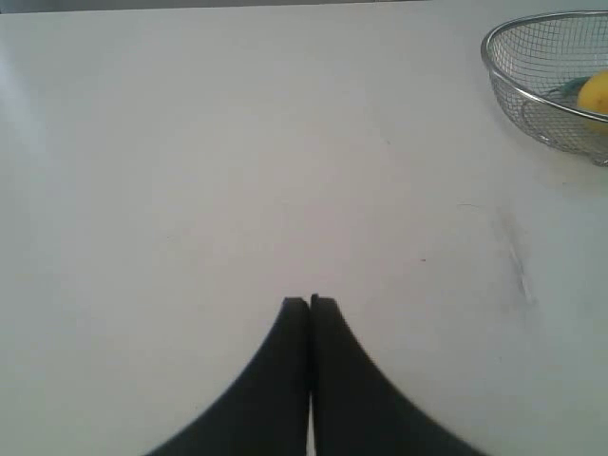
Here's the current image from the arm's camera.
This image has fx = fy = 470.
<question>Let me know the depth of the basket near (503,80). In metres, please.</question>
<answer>~0.369 metres</answer>
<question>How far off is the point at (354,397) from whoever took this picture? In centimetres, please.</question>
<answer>~7.5 centimetres</answer>
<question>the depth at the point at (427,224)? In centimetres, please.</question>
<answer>~33.2 centimetres</answer>
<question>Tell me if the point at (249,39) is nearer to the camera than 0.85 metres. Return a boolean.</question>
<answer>true</answer>
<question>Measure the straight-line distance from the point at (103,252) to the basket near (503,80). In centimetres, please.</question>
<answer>~32.1 centimetres</answer>
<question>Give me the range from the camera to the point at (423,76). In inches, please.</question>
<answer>~20.0 inches</answer>
